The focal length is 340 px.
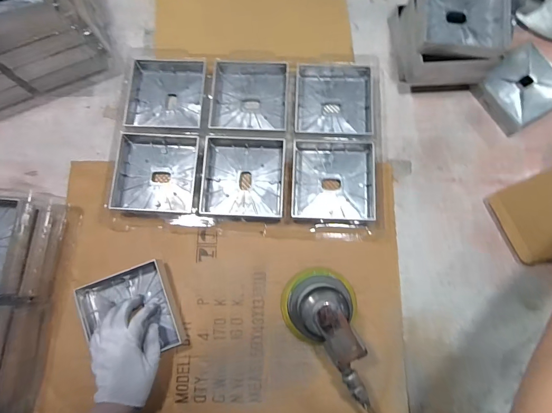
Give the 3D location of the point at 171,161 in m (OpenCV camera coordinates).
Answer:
(-0.184, -0.078, 0.599)

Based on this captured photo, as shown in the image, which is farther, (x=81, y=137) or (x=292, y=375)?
(x=81, y=137)

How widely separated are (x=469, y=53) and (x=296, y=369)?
0.57 metres

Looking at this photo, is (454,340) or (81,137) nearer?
(454,340)

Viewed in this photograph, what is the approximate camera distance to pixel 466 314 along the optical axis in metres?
0.55

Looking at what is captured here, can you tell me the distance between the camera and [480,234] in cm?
58.3

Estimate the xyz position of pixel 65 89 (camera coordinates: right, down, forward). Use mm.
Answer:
(-409, -228, 662)

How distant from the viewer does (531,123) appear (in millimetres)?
607

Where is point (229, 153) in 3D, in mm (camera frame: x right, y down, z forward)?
(-82, -93, 598)

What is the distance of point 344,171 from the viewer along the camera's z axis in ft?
1.94

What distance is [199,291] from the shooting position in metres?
0.56

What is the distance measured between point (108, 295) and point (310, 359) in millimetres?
343

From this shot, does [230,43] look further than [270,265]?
Yes

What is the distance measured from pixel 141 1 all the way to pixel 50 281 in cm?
57.7

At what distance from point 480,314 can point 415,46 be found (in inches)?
17.58

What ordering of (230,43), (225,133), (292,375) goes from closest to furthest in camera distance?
(292,375) → (225,133) → (230,43)

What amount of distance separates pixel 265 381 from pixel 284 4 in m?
0.71

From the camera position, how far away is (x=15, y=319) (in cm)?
49.1

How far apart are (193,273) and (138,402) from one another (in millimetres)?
195

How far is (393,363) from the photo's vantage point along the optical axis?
54.1 cm

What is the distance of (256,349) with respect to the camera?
1.792 feet

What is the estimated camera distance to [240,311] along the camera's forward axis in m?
0.56

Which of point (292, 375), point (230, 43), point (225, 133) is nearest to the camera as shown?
point (292, 375)
